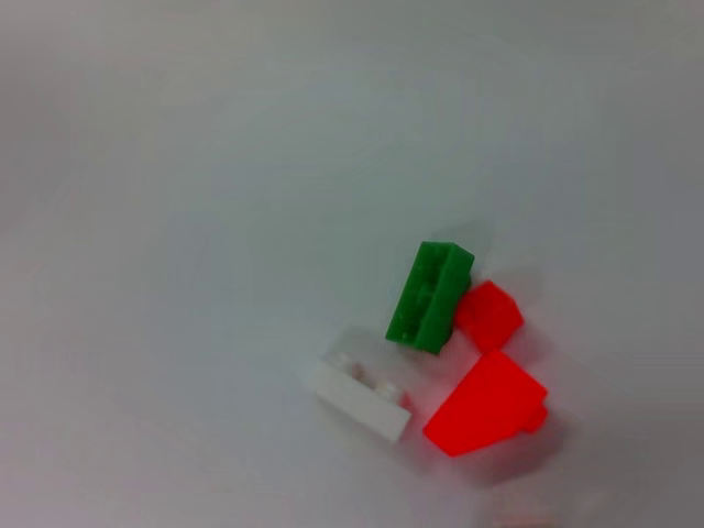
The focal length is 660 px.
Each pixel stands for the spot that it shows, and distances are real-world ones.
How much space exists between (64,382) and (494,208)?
14.2 cm

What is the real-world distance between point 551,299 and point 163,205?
124 mm

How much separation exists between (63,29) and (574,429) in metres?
0.207

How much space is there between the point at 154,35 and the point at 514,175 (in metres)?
0.126

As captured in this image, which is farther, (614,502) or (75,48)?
(75,48)

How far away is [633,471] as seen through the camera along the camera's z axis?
0.193 m

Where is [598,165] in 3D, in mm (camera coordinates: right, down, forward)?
(74, -31, 208)

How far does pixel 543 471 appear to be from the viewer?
194 millimetres

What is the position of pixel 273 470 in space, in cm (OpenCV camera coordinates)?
(-2.5, 6.0, 19.7)

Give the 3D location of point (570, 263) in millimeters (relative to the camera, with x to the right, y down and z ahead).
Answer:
(64, -1, 203)

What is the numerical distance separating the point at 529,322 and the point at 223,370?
0.093 metres

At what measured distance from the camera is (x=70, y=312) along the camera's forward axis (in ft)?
0.682

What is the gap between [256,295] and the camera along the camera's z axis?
20.6cm

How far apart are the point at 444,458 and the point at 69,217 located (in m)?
0.138

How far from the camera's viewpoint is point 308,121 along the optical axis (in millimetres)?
215

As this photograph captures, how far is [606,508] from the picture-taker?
192 mm

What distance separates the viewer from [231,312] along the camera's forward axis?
0.205 meters

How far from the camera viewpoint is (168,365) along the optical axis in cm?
20.3

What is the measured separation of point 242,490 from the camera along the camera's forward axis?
0.645 feet
